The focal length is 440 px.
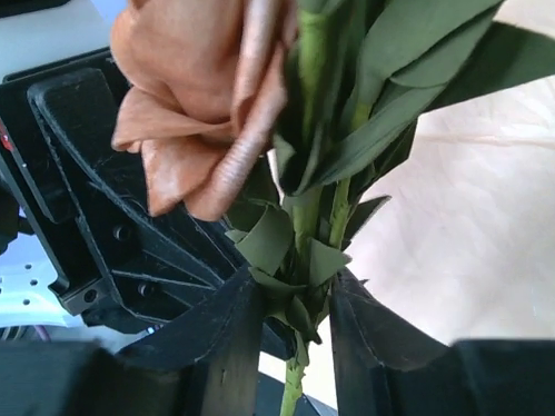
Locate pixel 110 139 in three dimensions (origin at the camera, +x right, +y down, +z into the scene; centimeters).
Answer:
(-5.6, -2.3, 15.1)

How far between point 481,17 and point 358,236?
1.152ft

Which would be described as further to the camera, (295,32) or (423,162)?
(423,162)

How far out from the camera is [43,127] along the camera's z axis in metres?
0.146

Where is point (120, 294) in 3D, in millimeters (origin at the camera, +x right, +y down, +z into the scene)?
(-63, 35, 179)

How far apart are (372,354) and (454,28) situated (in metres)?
0.058

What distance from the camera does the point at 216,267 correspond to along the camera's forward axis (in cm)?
15.5

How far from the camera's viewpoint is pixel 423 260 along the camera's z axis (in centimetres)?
37.0

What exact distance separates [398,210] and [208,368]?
14.05 inches

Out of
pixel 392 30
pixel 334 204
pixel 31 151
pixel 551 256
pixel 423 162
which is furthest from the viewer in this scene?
pixel 423 162

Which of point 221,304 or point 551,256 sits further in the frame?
point 551,256

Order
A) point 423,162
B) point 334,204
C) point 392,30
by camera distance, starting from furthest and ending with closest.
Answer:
point 423,162, point 334,204, point 392,30

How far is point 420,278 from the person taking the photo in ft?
1.204

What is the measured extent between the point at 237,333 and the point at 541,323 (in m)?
0.298

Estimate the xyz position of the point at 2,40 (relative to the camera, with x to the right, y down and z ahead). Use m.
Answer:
(-0.094, -0.057, 0.155)

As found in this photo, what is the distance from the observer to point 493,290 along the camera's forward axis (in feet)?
1.077

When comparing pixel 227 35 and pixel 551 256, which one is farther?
pixel 551 256

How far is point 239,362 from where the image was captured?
0.292ft

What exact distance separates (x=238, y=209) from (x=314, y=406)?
0.336 metres

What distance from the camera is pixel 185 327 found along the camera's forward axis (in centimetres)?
8.9

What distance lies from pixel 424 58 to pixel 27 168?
5.16 inches

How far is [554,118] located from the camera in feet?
1.093

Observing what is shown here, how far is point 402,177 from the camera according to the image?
0.404 meters
